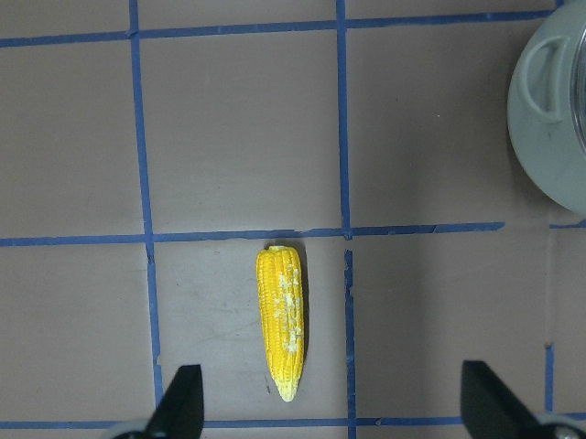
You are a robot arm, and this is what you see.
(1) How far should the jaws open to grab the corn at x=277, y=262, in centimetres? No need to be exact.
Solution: About 5 cm.
